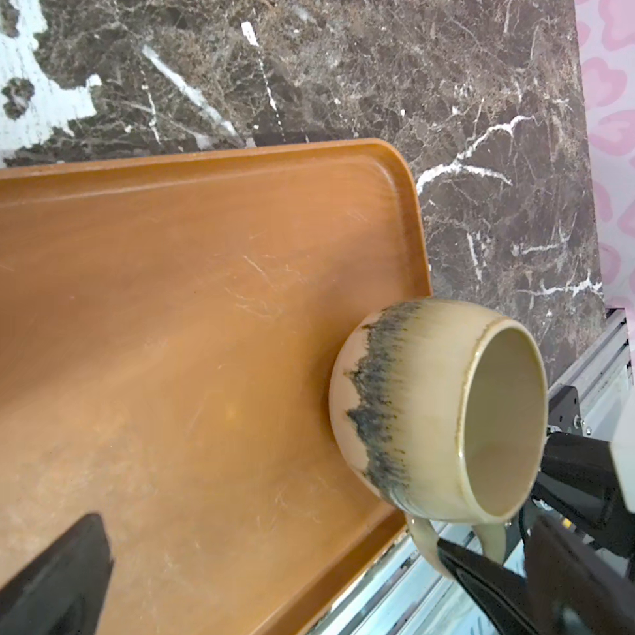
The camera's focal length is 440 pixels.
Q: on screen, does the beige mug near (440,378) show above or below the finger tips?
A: Above.
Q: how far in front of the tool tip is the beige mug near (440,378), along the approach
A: About 3.5 inches.
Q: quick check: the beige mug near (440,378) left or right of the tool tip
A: Right.
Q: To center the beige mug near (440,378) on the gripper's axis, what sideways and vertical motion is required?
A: Right by 2.2 inches, then down by 1.1 inches.
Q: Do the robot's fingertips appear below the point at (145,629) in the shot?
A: No.
